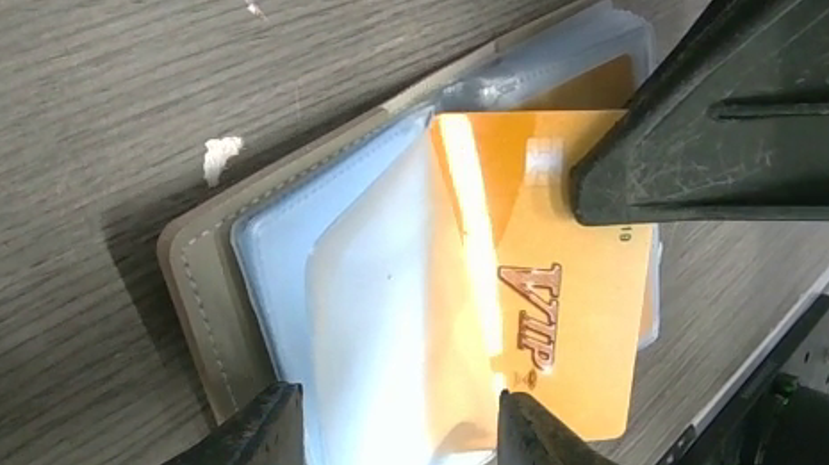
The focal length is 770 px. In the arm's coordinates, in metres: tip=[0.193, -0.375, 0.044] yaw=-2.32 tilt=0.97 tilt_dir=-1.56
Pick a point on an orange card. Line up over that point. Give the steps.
Orange card: pixel (564, 326)
Going straight down, the gripper lands at: (315, 373)
Error right in the image ≈ 0.062 m
Error up in the image ≈ 0.003 m
Image right, in the arm's axes = (cos(yaw), sin(yaw)) = (cos(-2.32), sin(-2.32)) = (-0.681, -0.732)
Image up, in the arm's axes = (-sin(yaw), cos(yaw)) = (0.732, -0.681)
Move = error right × image right + error up × image up = 0.062 × (-0.681, -0.732) + 0.003 × (0.732, -0.681) = (-0.040, -0.047) m
New position = tip + move = (0.193, -0.375) + (-0.040, -0.047) = (0.153, -0.422) m
Distance to move = √((-0.040)² + (-0.047)²) = 0.062 m
Lined up before moving (within 0.02 m)? 0.062 ≥ 0.02, so no
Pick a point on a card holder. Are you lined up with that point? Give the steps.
Card holder: pixel (205, 307)
Going straight down, the gripper lands at: (315, 373)
Error right in the image ≈ -0.025 m
Error up in the image ≈ 0.019 m
Image right, in the arm's axes = (cos(yaw), sin(yaw)) = (cos(-2.32), sin(-2.32)) = (-0.681, -0.732)
Image up, in the arm's axes = (-sin(yaw), cos(yaw)) = (0.732, -0.681)
Move = error right × image right + error up × image up = -0.025 × (-0.681, -0.732) + 0.019 × (0.732, -0.681) = (0.031, 0.005) m
New position = tip + move = (0.193, -0.375) + (0.031, 0.005) = (0.224, -0.370) m
Distance to move = √(0.031² + 0.005²) = 0.031 m
Lined up (within 0.02 m)? 0.031 ≥ 0.02, so no
